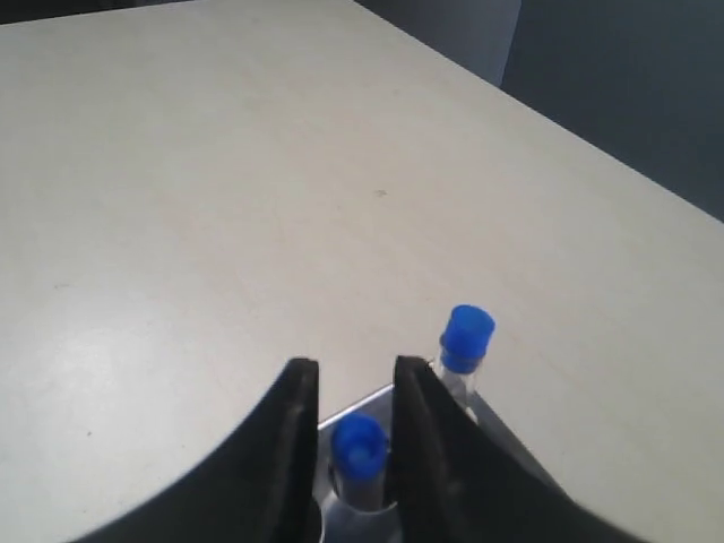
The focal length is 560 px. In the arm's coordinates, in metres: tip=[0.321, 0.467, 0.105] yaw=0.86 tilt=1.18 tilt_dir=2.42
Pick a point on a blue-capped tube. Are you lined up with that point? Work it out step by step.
Blue-capped tube: pixel (360, 441)
Spot straight below the gripper: (357, 401)
Offset right in the picture ~ 0.001 m
Offset up in the picture ~ -0.009 m
Picture right, in the arm's axes = (cos(yaw), sin(yaw)) = (cos(0.86), sin(0.86)) = (0.652, 0.758)
Picture up, in the arm's axes = (-sin(yaw), cos(yaw)) = (-0.758, 0.652)
Move = offset right * picture right + offset up * picture up = 0.001 * (0.652, 0.758) + (-0.009) * (-0.758, 0.652) = (0.007, -0.005) m
Target = tip + move = (0.321, 0.467) + (0.007, -0.005) = (0.328, 0.462) m
Distance to move = sqrt(0.007**2 + (-0.005)**2) = 0.009 m
Lined up (within 0.02 m)? 0.009 < 0.02, so yes
